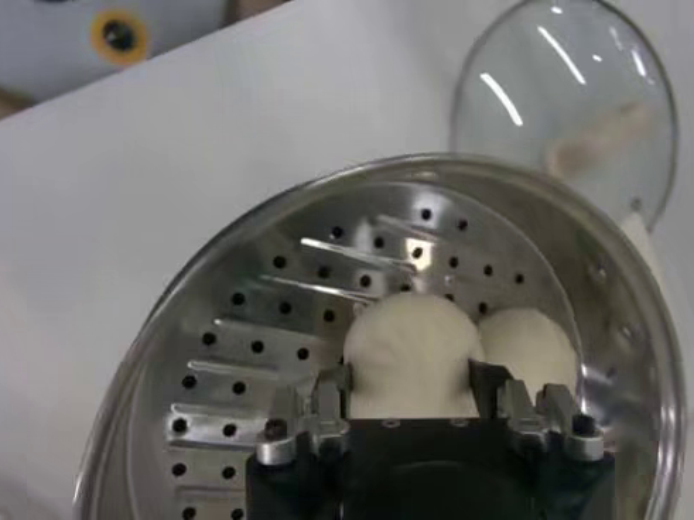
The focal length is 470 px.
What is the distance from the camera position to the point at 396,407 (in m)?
0.22

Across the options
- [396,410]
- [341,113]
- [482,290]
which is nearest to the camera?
[396,410]

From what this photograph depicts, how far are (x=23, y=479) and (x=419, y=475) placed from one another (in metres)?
0.36

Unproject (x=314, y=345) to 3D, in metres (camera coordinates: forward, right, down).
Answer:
(0.259, -0.017, 0.047)

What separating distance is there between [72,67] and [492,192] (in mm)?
812

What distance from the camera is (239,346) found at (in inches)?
9.75

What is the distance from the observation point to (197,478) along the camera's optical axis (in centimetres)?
24.8

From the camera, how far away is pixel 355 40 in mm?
408

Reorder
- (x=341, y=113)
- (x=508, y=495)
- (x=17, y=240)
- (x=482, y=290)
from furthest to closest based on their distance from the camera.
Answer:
(x=341, y=113)
(x=17, y=240)
(x=482, y=290)
(x=508, y=495)

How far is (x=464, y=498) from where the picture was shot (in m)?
0.12

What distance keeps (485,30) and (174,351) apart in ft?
1.31

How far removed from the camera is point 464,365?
0.23 m

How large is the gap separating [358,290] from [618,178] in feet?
1.26

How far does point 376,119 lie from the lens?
41.6 cm

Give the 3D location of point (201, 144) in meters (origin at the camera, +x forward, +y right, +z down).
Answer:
(0.381, -0.113, -0.091)

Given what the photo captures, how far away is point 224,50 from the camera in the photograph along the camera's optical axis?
1.254ft

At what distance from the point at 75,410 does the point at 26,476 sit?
0.185 feet

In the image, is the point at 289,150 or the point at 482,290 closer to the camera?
the point at 482,290

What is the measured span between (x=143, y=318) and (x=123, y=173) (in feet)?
0.36

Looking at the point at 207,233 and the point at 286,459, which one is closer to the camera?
the point at 286,459

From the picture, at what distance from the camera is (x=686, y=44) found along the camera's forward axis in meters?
0.51

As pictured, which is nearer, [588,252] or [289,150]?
[588,252]

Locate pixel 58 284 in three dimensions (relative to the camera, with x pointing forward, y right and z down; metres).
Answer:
(0.359, -0.209, 0.018)
